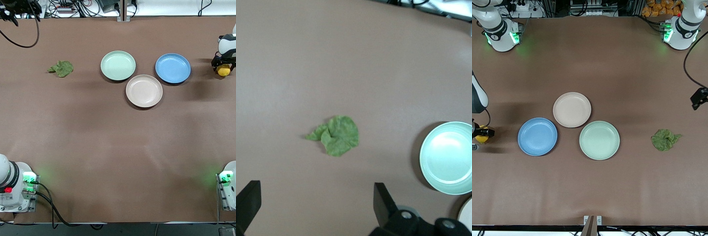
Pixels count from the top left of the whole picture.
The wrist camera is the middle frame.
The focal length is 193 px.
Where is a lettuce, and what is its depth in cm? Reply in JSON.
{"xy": [336, 136], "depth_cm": 51.9}
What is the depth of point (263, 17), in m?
0.52
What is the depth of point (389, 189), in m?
0.53
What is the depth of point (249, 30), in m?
0.52
